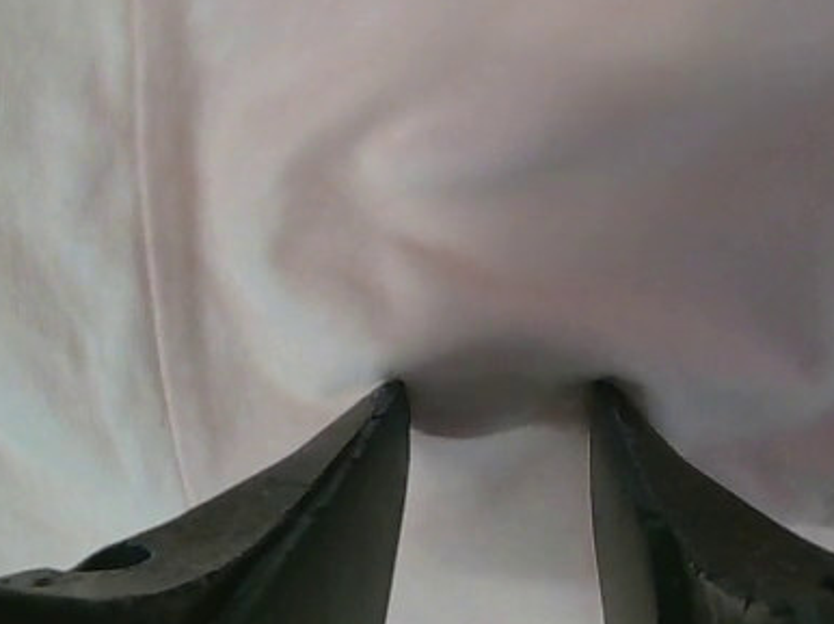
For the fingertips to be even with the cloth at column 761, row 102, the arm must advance 1.8 cm.
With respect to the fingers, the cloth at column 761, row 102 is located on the right.
